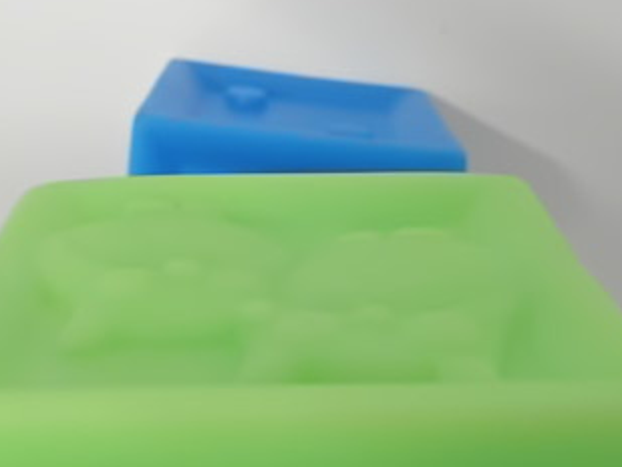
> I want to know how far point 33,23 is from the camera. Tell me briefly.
Looks like 20.3 centimeters.
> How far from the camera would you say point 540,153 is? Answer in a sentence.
It's roughly 21.2 centimeters from the lens.
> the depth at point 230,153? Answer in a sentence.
That's 16.1 centimeters.
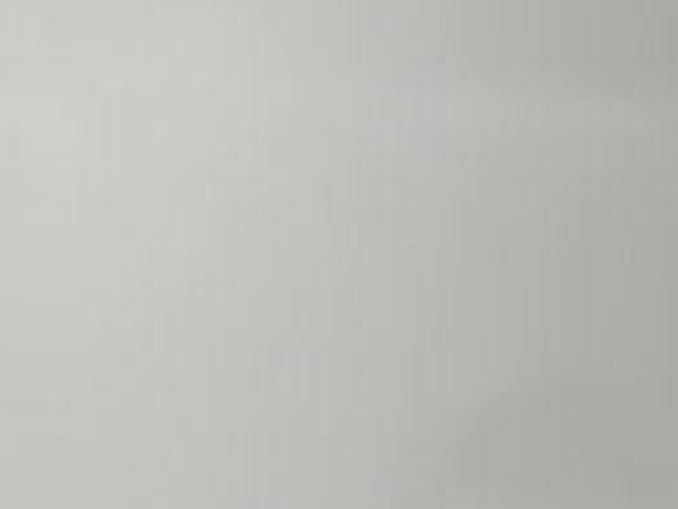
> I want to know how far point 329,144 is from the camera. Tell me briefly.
Looks like 42.0 centimeters.
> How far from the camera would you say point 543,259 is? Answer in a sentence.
It's roughly 41.8 centimeters from the lens.
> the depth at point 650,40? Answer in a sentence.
That's 40.1 centimeters.
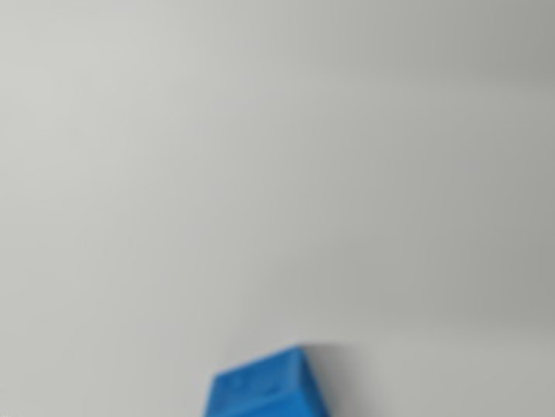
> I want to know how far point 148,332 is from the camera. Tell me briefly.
Looks like 44.4 centimeters.
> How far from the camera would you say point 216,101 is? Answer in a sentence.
It's roughly 41.1 centimeters from the lens.
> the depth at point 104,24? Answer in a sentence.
That's 40.5 centimeters.
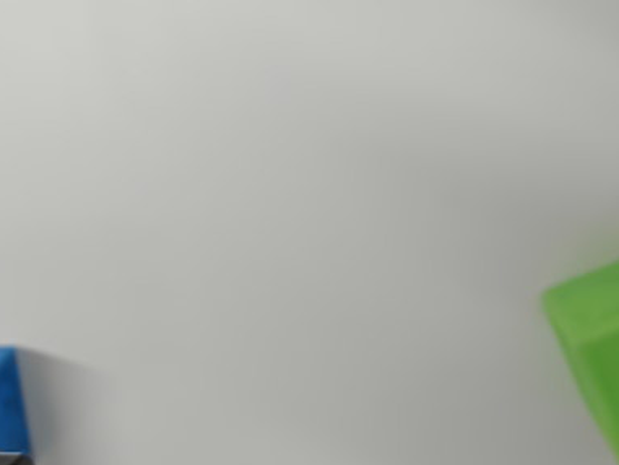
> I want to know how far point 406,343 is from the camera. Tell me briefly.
Looks like 32.5 centimeters.
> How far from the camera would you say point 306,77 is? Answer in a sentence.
It's roughly 30.3 centimeters from the lens.
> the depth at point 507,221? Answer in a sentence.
That's 31.1 centimeters.
